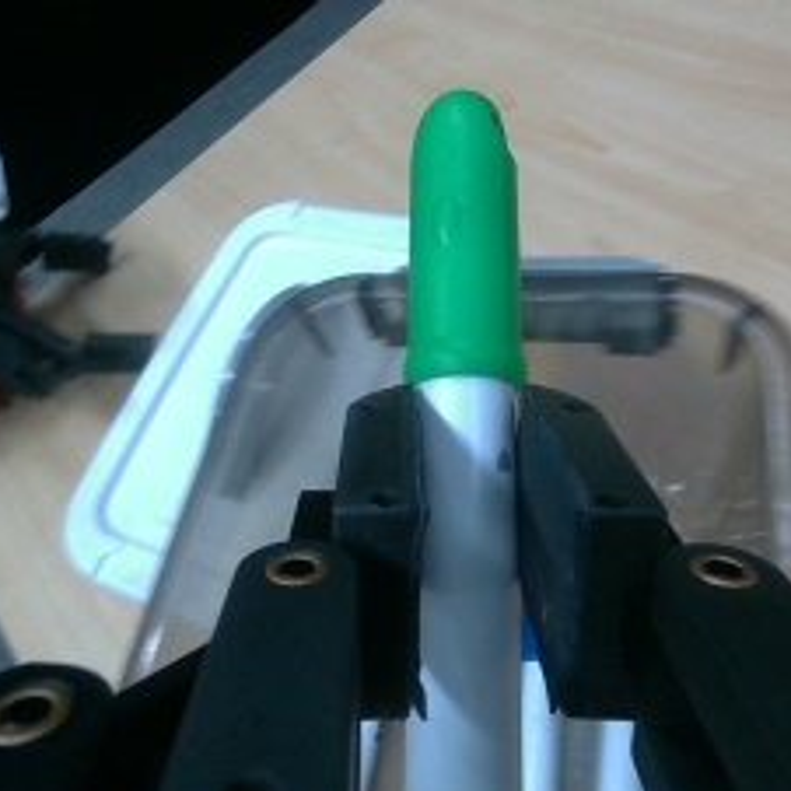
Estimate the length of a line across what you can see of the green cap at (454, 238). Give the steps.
Actual span ≈ 1.7 cm
Opposite edges: (411, 238), (516, 238)
Apparent span = 516 - 411 = 105 px
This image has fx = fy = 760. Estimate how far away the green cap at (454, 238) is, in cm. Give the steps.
Distance from the camera = focal length · actual span / apparent span = 760 · 1.7 / 105 = 12.3 cm
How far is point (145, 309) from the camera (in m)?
0.467
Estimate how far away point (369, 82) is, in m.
0.509
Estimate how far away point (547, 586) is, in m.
0.085
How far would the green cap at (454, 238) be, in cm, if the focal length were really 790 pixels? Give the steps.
Distance from the camera = focal length · actual span / apparent span = 790 · 1.7 / 105 = 12.8 cm
